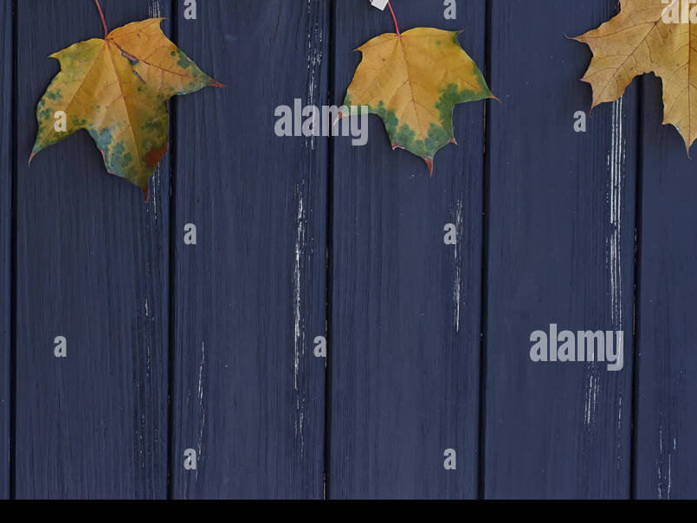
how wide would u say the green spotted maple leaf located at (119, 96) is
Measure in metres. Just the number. 0.090
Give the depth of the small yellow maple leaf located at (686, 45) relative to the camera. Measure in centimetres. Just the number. 46.1
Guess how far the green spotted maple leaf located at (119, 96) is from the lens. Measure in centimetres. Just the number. 46.0
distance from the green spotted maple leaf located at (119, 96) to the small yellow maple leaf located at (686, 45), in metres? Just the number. 0.275
